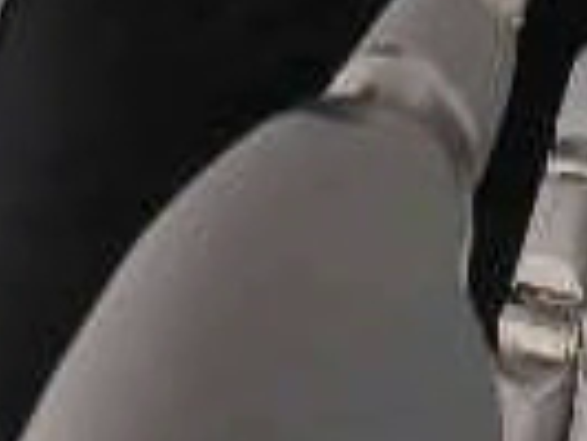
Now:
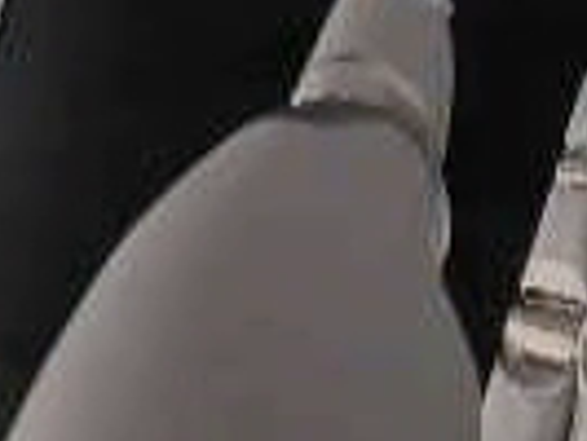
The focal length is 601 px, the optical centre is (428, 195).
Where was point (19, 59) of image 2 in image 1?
[4, 125]
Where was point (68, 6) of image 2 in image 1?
[50, 69]
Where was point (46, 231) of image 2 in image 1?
[35, 299]
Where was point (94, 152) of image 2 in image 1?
[81, 216]
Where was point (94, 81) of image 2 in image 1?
[78, 144]
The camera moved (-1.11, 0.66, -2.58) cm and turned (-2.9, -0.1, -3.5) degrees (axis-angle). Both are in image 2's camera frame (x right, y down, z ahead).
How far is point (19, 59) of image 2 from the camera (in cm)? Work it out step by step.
Same point in image 1: (4, 125)
Lens distortion: too large to triangulate
Depth by eye ≈ 125.4 cm
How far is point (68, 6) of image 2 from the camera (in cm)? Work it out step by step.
Same point in image 1: (50, 69)
Lens distortion: too large to triangulate
Depth by eye ≈ 120.4 cm
